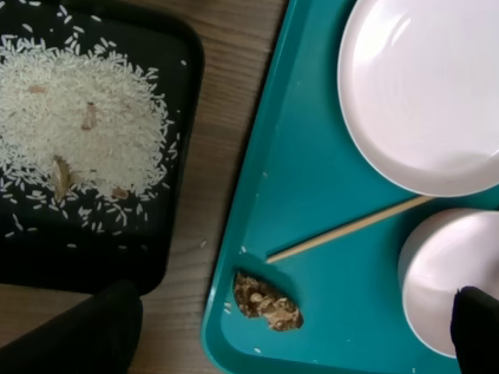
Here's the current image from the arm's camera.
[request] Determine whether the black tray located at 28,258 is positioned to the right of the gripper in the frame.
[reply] no
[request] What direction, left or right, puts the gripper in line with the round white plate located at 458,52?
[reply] Easy: right.
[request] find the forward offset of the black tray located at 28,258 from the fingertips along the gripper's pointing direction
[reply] 14.7 centimetres ahead.
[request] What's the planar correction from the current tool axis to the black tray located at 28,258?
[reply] To center the black tray located at 28,258 on the tool axis, the gripper moves 19.5 centimetres to the left and 11.0 centimetres down.
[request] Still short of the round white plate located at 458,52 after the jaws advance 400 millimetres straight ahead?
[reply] no
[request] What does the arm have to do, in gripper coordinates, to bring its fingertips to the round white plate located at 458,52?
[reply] Go 12.1 centimetres to the right, 2.2 centimetres up and 22.6 centimetres forward.
